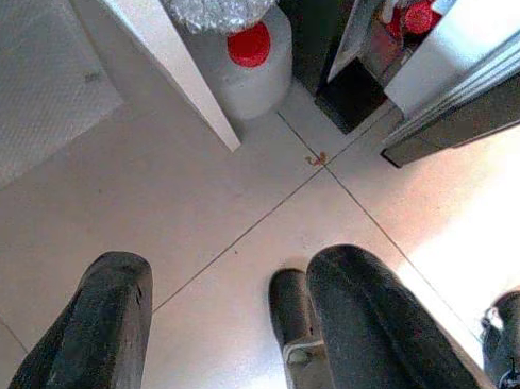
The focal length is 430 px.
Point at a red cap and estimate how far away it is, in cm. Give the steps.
Location: (249, 48)
Opposite edges: (229, 57), (270, 39)
Apparent span = sqrt((270 - 229)**2 + (57 - 39)**2) = 45 px
True span ~ 4.5 cm
Distance from the camera = focal length * true span / apparent span = 430 * 4.5 / 45 = 43.0 cm
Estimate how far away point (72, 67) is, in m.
0.669
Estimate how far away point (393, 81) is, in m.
0.461
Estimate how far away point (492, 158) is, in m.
0.588
